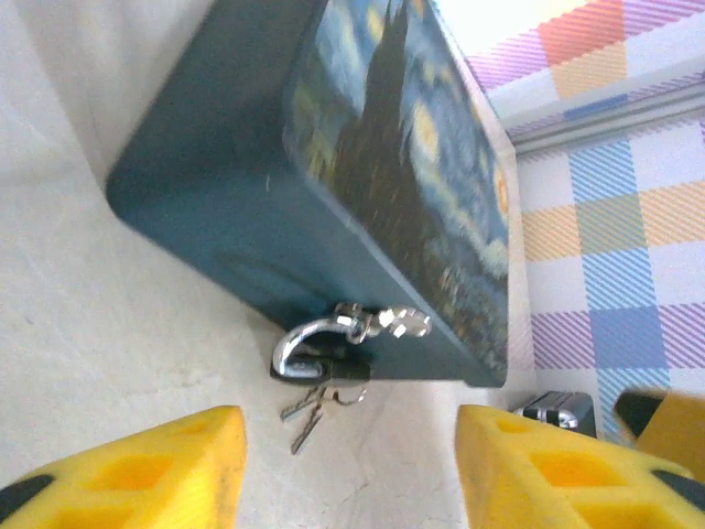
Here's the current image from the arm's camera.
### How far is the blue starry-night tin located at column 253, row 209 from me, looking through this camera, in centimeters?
Roughly 10.9 centimeters from the viewpoint.

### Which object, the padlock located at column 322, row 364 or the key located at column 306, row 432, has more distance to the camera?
The key is further away.

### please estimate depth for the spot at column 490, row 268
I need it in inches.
Around 7.9 inches.

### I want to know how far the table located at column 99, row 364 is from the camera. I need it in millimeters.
Looks like 122 millimeters.

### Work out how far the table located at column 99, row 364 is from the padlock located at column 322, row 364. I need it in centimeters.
Just about 7.4 centimeters.

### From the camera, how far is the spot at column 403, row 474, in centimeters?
Roughly 26.1 centimeters.

